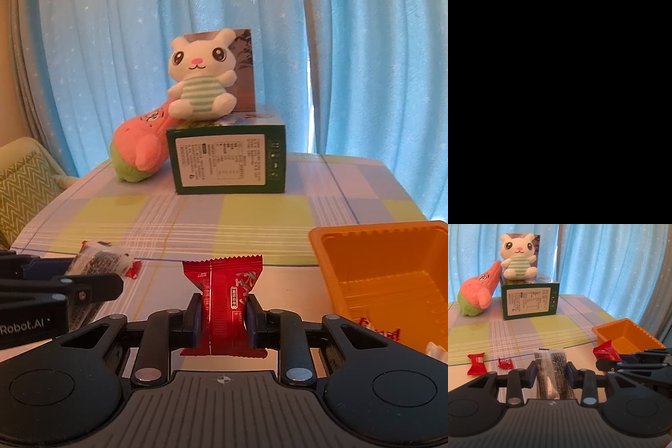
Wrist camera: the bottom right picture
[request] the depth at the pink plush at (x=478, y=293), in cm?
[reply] 36.2 centimetres
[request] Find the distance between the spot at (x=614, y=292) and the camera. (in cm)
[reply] 84.4 centimetres
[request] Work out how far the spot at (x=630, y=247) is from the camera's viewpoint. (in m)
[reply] 0.622 metres
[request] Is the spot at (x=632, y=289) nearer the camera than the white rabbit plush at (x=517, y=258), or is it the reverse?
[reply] the white rabbit plush at (x=517, y=258)
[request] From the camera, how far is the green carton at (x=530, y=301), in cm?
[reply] 41.7 centimetres
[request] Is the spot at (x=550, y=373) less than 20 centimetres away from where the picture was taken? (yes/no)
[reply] yes
